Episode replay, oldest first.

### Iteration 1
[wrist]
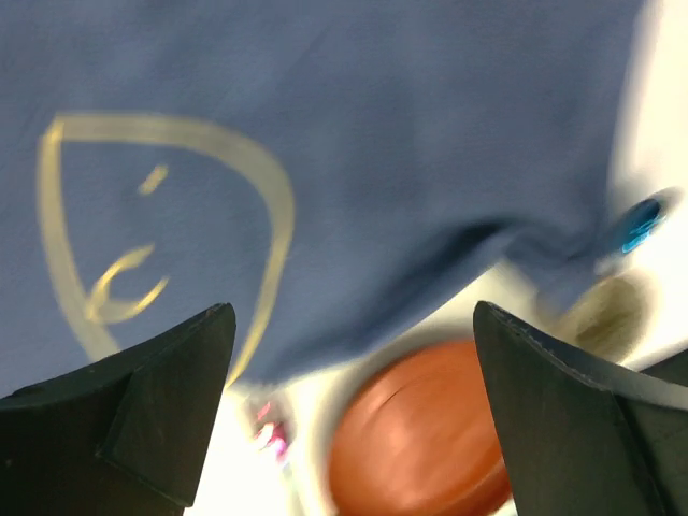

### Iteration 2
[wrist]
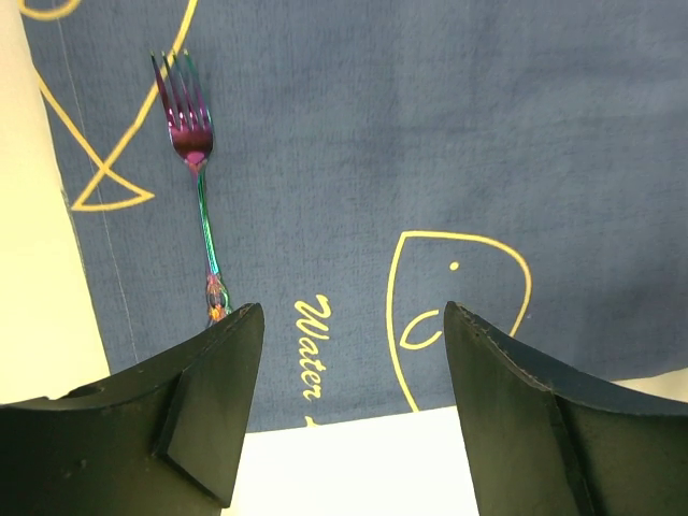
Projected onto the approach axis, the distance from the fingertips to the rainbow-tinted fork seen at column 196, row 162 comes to 13.8 centimeters.
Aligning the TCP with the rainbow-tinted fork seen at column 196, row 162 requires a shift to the left.
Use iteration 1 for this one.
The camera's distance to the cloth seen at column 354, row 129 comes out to 21.7 centimeters.
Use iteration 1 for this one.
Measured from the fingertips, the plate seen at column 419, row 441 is 19.9 centimeters away.
